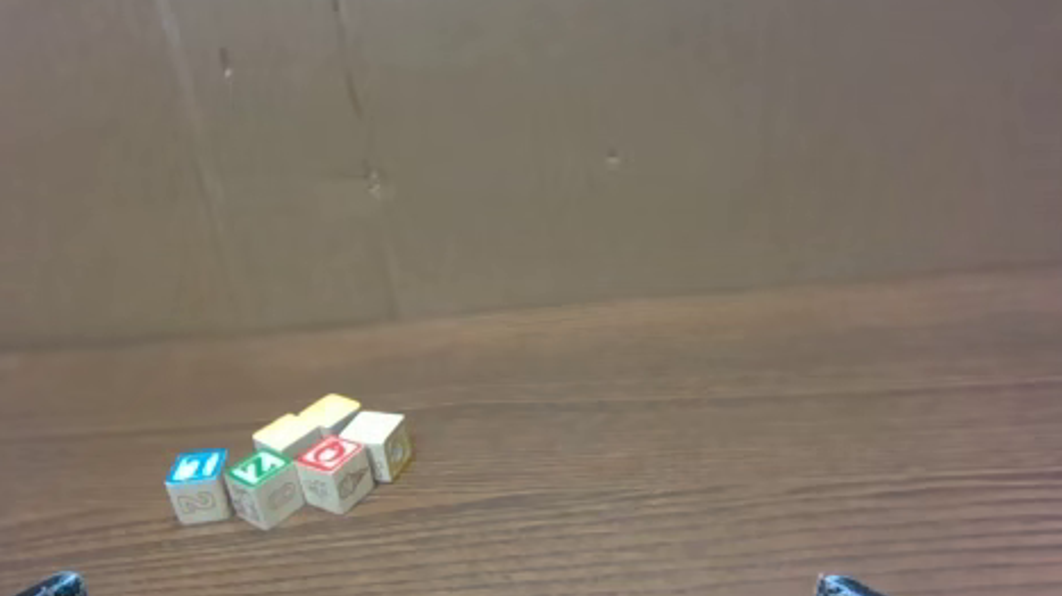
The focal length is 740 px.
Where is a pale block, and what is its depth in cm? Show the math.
Position in the image: (378, 428)
Edge pixels: (362, 412), (404, 468)
Size in pixels = √((404 - 362)² + (468 - 412)²) = 70 px
Physical size ≈ 4.2 cm
Depth = focal length × physical size / size in pixels = 740 × 4.2 / 70 = 44.4 cm
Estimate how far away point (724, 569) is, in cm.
33.5
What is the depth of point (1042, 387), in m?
0.418
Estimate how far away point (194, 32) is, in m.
0.572
